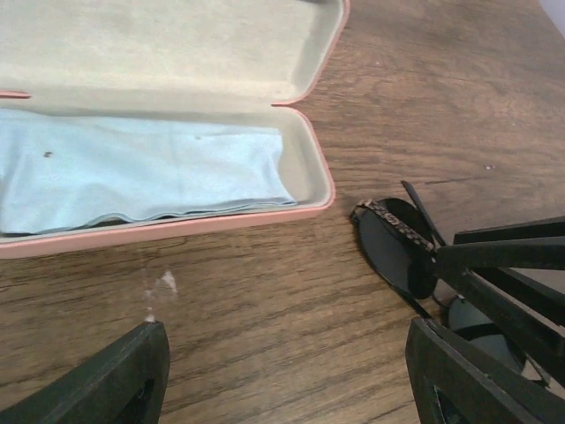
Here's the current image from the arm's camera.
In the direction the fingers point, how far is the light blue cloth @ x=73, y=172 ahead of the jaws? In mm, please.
72
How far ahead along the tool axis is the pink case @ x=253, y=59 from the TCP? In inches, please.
5.2
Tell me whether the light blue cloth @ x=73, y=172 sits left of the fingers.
yes
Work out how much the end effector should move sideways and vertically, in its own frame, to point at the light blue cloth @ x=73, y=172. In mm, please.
left 93, then up 25
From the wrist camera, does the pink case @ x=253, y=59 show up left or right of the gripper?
left
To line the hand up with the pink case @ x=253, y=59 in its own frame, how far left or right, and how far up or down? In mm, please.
left 18, then up 69
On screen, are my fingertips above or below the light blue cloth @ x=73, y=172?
below
